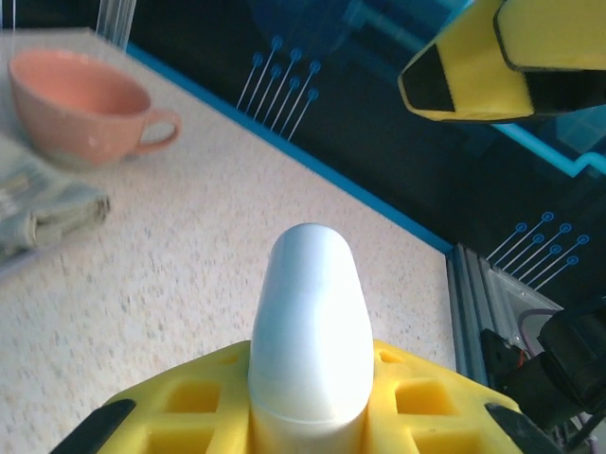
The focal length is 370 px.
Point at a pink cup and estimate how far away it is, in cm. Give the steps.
Location: (55, 87)
Edge pixels: (20, 118), (143, 88)
Size in the image = √((143 − 20)² + (118 − 88)²) = 127 px
True size ≈ 11.4 cm
Distance = focal length × true size ÷ size in the image = 370 × 11.4 ÷ 127 = 33.2 cm
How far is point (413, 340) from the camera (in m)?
0.41
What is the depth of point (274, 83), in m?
0.63
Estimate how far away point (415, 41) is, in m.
0.54
